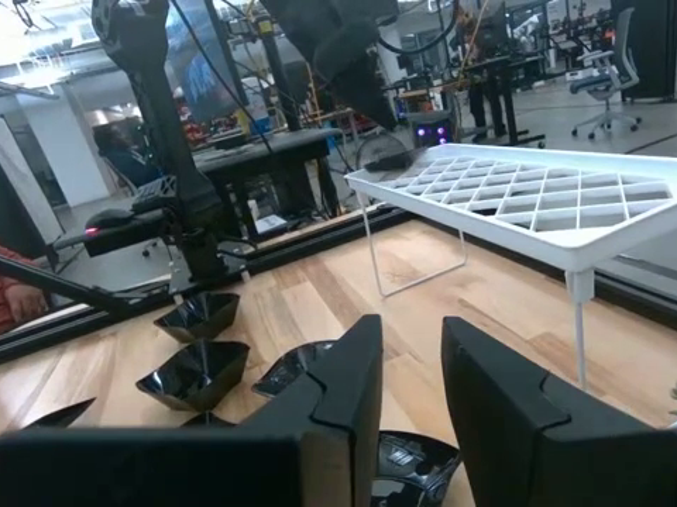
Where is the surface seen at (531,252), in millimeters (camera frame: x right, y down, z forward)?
(101, 0, 234)

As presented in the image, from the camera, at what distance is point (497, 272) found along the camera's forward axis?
1.760ft

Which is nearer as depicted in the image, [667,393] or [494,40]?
[667,393]

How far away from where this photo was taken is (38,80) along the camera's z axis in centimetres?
390.5

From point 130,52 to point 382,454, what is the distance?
22.25 inches

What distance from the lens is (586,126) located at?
4080 millimetres

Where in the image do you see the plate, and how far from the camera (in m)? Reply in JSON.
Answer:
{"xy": [389, 159], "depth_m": 0.503}

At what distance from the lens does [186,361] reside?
470 millimetres

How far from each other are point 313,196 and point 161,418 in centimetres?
93.8

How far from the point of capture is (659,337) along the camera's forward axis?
361mm

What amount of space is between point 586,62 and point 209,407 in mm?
4978

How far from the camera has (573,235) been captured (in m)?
0.225

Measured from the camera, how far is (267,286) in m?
0.669

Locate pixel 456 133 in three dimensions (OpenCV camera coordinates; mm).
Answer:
(989, -1009, 3770)

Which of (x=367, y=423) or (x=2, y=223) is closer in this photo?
(x=367, y=423)

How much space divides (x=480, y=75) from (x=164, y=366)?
394.7 centimetres

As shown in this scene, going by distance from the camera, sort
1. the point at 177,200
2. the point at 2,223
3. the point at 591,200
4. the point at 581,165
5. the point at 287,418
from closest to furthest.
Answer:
the point at 287,418 → the point at 591,200 → the point at 581,165 → the point at 177,200 → the point at 2,223

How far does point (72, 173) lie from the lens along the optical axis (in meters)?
4.146
